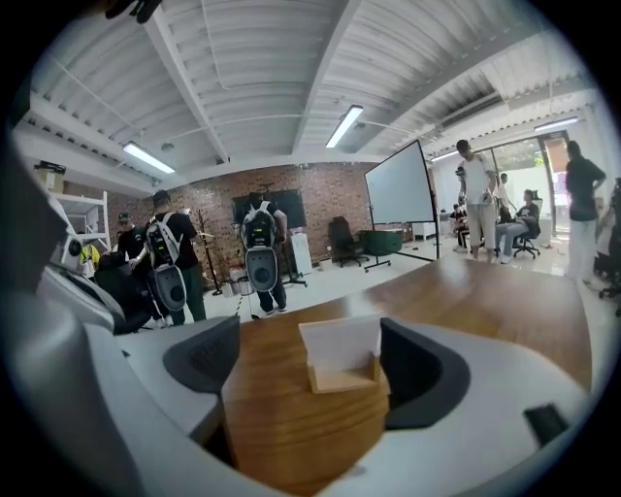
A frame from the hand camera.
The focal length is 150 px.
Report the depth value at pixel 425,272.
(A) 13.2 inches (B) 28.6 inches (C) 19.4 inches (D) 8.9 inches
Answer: C
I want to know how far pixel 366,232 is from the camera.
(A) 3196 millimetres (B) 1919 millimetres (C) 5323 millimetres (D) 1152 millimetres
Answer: A
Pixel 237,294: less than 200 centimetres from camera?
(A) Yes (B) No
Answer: B
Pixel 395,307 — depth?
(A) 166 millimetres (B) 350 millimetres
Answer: B
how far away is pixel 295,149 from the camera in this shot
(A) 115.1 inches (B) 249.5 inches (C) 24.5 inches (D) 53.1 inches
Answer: A
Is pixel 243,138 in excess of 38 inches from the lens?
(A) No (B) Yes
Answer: B
